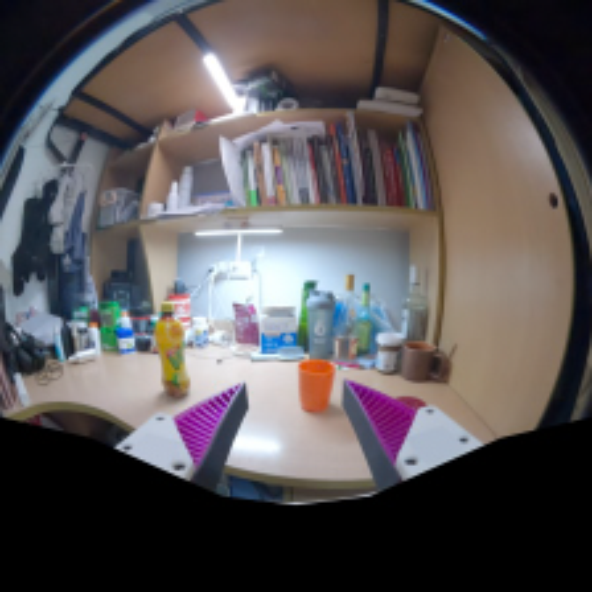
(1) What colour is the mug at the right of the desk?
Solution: The mug is brown.
(2) What's the distance from my viewpoint to the spot at 373,416 in cm? Number only.
Solution: 10.1
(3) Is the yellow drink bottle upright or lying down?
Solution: Standing upright
(4) Of the two, the spot at 239,144 and the spot at 167,175, which one is farther back?
Solution: spot at 167,175
(5) I need to know: is the small orange plastic cup near 318,384 nearer the camera than the pale wooden desk near 292,437 is? (yes/no)
Solution: no
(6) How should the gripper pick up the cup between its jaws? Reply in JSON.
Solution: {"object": "cup", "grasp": "close the jaws gently on opposite sides", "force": "light", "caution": "keep it upright in case it holds liquid"}
(7) Would you say the spot at 270,151 is behind the spot at 313,286, depth-wise, from the camera's view? (yes/no)
Solution: no
